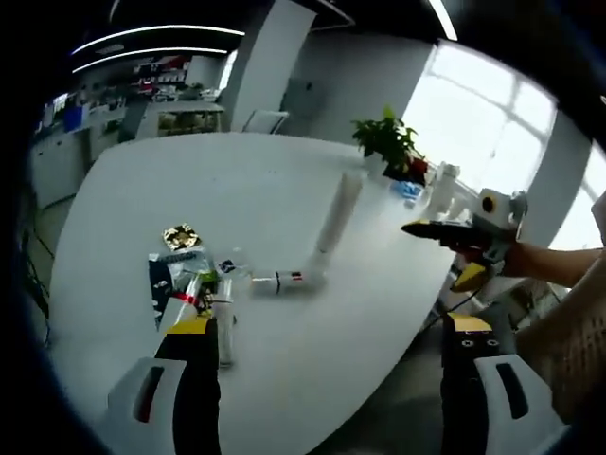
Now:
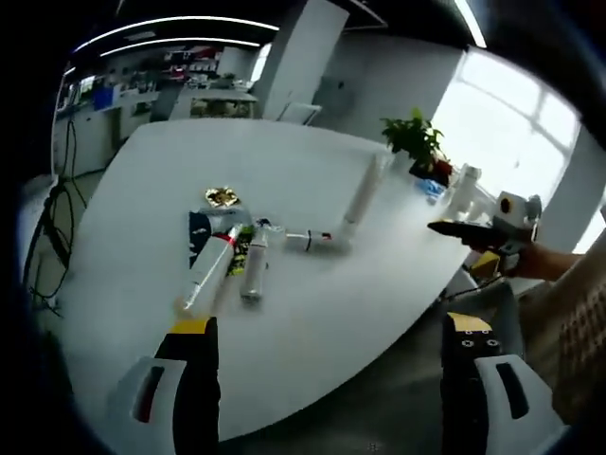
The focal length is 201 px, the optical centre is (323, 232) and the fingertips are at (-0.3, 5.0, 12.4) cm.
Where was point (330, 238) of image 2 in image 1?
[301, 278]
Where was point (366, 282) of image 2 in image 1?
[347, 320]
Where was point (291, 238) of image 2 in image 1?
[258, 282]
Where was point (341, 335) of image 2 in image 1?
[325, 384]
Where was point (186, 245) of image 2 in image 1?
[149, 302]
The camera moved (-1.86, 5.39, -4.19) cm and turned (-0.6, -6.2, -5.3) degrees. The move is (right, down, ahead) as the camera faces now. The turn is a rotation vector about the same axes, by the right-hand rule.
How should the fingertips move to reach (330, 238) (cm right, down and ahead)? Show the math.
In image 1: (301, 278)
Lens distortion: small
Corrected for the turn = (301, 278) rotated by (0.6, 6.2, 5.3) degrees = (319, 274)
Parallax in y = 274 − 238 = 36 px
Pixels from centre = 274 − 232 = 42 px
Depth = (focal length × move down − pixels from centre × move ahead) ÷ parallax = (201 × 5.39 − 42 × (-4.19)) ÷ 36 = (1083.39 − (-175.98)) ÷ 36 = 1259.37 ÷ 36 = 35.0 cm
Right of the camera ≈ 1.3 cm
Down from the camera ≈ 0.9 cm
From the fingertips = (right, down, depth) − fingertips = (1.3, 0.9, 35.0) − (-0.3, 5.0, 12.4) = (1.6, -4.1, 22.6) cm
Between the fingers? no
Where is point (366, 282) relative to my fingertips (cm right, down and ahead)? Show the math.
In image 1: (347, 320)
Lens distortion: too large to triangulate
Depth by eye ≈ 33.3 cm
Right of the camera ≈ 7.4 cm
Down from the camera ≈ 8.6 cm
From the fingertips = (right, down, depth) − fingertips = (7.4, 8.6, 33.3) − (-0.3, 5.0, 12.4) = (7.7, 3.6, 20.9) cm
Between the fingers? no
